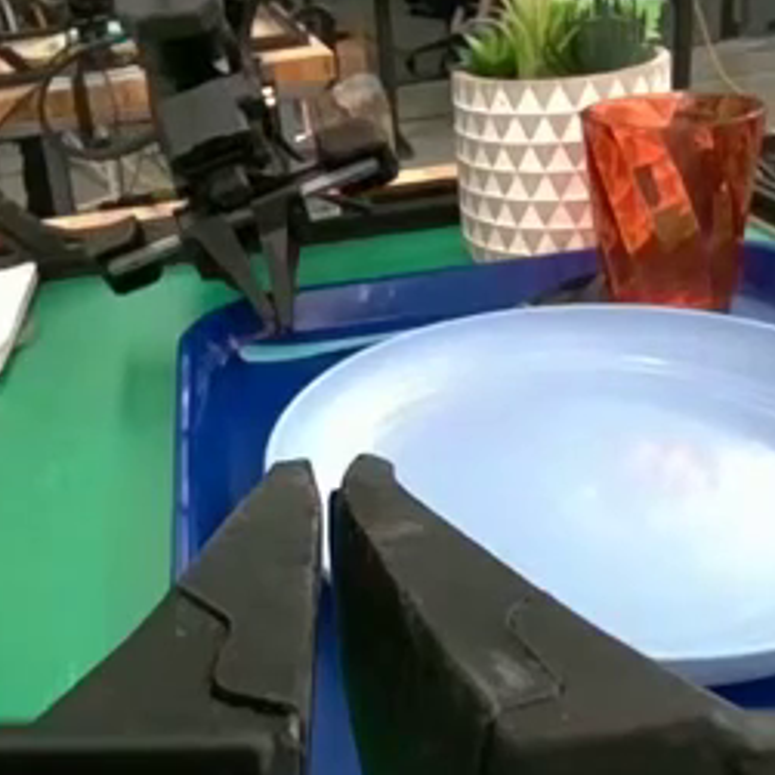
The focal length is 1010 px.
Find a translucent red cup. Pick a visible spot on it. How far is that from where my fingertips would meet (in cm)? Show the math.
Where the fingertips would meet: at (345, 514), depth ≈ 10.9 cm
Translucent red cup: at (671, 140), depth ≈ 49.2 cm
Ahead = object depth − fingertip depth = 49.2 − 10.9 = 38.3 cm
Right of the fingertips ≈ 19.8 cm
Down from the fingertips ≈ -11.9 cm
Straight-line distance = √(ahead² + right² + down²) = √(38.3² + 19.8² + (-11.9)²) = 44.7 cm
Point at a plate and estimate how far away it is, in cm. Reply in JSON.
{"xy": [705, 473], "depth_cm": 39.9}
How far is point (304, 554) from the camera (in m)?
0.08
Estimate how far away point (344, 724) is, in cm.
30.5
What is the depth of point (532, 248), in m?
0.61
